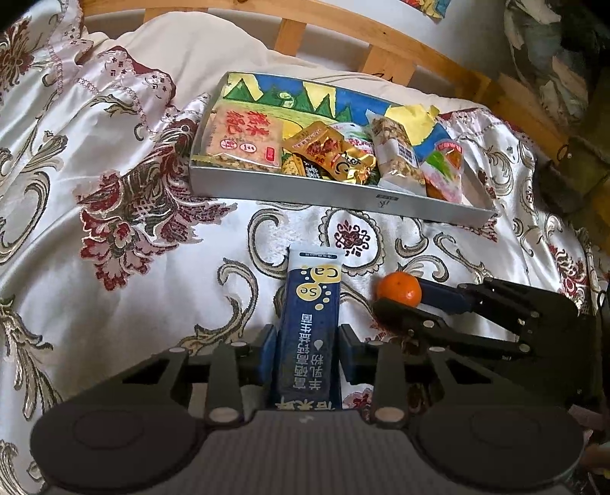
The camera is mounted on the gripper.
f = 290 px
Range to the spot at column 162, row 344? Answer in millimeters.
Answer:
About 144 millimeters
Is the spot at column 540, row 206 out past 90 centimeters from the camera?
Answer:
Nope
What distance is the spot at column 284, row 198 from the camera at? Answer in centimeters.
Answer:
About 25.4 centimeters
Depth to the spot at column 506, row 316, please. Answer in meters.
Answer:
About 0.162 meters
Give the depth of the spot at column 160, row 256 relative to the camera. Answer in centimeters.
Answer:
About 18.5 centimeters
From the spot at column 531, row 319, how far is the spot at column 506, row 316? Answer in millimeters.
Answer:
About 22 millimeters
